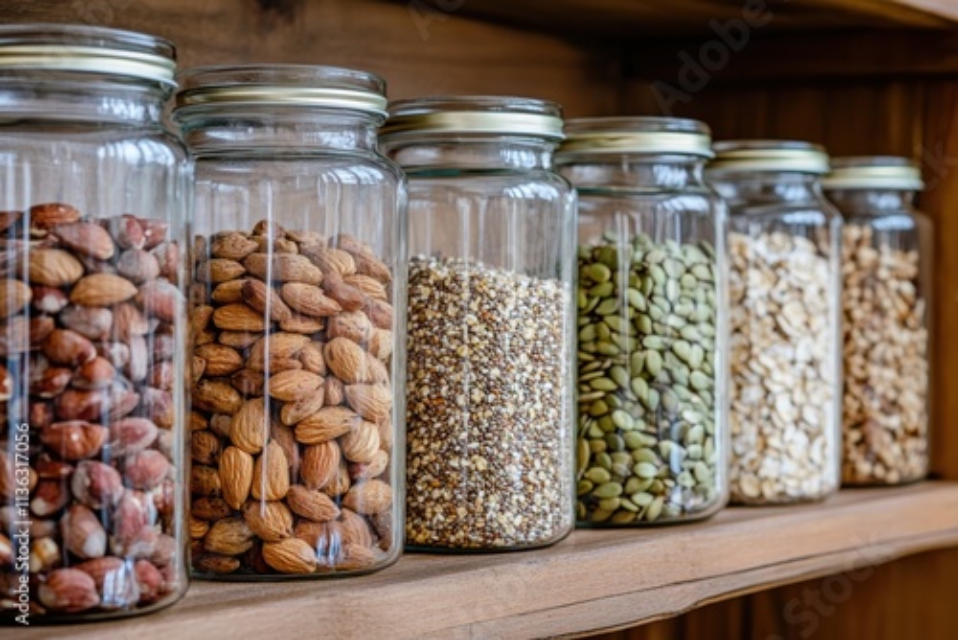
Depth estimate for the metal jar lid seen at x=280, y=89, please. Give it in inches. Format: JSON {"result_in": 33.9}
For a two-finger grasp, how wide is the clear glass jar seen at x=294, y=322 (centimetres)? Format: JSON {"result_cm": 6.9}
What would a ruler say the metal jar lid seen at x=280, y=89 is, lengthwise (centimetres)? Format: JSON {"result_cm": 6.9}
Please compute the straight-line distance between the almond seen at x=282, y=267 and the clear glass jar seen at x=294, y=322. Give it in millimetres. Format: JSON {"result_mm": 19}
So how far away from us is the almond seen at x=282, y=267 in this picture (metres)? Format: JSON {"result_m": 0.852}
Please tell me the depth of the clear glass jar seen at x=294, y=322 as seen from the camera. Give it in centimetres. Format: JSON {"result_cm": 84.9}
